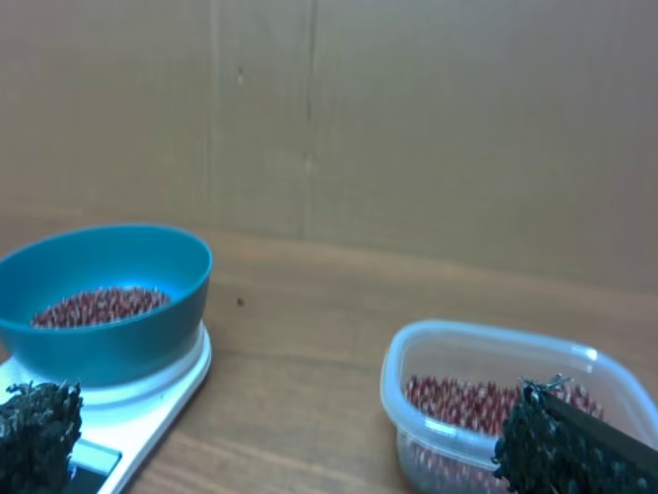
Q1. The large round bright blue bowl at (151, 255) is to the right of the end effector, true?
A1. nope

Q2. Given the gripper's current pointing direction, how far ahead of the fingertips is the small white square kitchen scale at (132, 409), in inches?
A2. 6.4 in

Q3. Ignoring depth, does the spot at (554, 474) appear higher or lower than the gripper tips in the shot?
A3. lower

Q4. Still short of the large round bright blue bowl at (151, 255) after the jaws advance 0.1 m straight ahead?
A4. yep

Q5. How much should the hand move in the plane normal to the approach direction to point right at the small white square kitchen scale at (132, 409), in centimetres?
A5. left: 11.8 cm, then down: 16.4 cm

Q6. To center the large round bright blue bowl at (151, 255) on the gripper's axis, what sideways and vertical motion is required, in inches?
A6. left: 5.4 in, then down: 4.3 in

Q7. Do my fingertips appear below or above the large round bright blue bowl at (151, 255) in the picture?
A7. below

